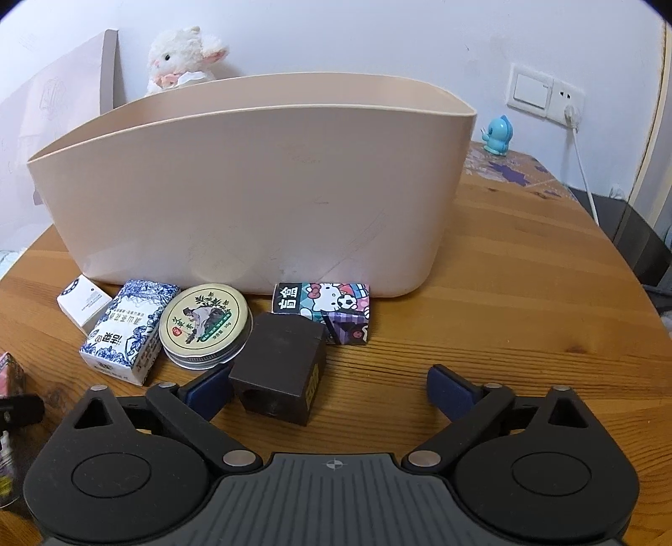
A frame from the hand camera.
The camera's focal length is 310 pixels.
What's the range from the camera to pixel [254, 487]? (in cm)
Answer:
4.9cm
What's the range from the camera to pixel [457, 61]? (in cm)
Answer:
39.5cm
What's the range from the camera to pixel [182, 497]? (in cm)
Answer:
4.2cm
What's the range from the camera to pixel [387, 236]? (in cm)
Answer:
15.0cm
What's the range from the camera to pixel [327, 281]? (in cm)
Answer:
17.3cm
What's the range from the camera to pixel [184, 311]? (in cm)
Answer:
16.0cm
